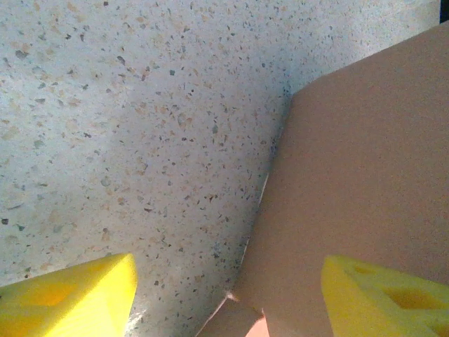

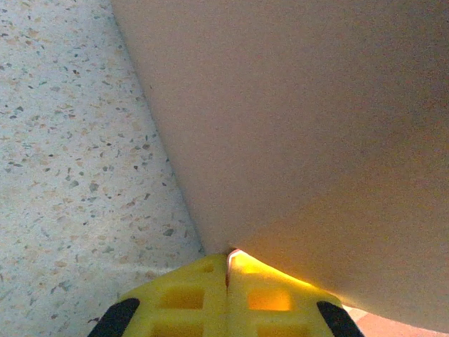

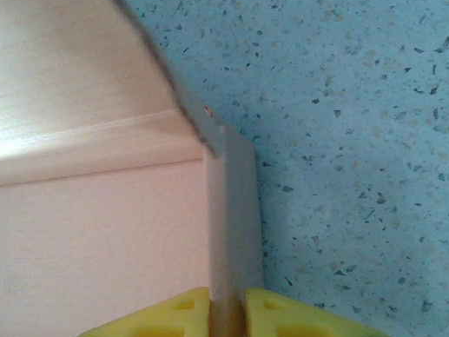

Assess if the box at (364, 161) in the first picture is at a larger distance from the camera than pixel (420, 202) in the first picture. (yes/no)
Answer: Yes
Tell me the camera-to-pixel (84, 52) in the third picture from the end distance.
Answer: It's roughly 10.8 cm from the lens.
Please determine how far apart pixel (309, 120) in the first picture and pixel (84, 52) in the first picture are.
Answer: Estimated: 13.1 cm.
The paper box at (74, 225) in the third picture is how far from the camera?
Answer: Approximately 14.5 cm.
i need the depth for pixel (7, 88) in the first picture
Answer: Depth: 9.2 cm.
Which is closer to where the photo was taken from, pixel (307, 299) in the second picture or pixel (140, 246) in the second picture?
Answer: Pixel (307, 299) in the second picture is closest.
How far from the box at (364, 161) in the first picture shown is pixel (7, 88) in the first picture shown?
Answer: Somewhere around 14.9 cm.
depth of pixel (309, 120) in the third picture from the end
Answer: Roughly 17.5 cm.
